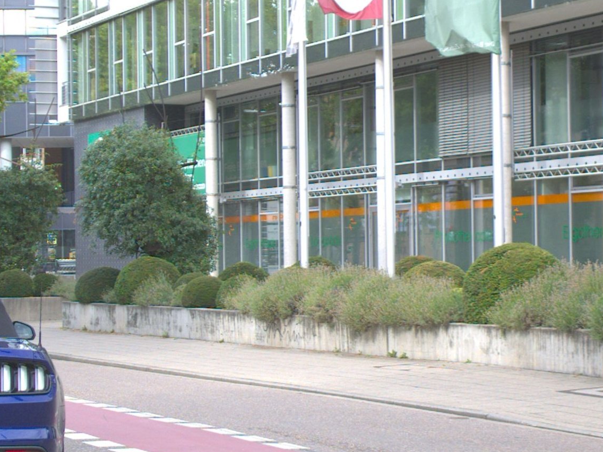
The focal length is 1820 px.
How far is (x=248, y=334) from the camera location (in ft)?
105

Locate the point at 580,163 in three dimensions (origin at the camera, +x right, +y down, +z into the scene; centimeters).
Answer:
(608, -136, 3979)

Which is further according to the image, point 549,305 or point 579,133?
point 579,133

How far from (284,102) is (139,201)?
16.6 meters

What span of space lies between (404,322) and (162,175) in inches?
508

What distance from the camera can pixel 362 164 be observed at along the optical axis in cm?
5002

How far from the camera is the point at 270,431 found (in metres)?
17.1

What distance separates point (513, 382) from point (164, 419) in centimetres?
536

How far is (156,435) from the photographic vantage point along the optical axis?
16443mm

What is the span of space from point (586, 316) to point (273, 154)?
32947 millimetres

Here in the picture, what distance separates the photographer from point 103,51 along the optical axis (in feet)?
209

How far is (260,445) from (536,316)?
27.0 ft

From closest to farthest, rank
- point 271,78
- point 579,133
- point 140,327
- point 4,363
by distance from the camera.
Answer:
point 4,363
point 140,327
point 579,133
point 271,78

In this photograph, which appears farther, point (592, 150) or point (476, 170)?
point (476, 170)

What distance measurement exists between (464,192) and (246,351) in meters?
15.2

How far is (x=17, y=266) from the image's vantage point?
4830 centimetres

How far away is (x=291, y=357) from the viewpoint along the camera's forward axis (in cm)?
2888

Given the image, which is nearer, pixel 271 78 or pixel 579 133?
pixel 579 133

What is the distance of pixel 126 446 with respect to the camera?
1548 centimetres

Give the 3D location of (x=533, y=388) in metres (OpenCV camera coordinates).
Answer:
(2.71, 1.89, 21.37)

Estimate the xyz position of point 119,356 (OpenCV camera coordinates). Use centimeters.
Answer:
(-317, 227, 3167)

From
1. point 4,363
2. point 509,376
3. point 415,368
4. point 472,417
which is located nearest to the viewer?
point 4,363

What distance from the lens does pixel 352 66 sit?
47628 mm
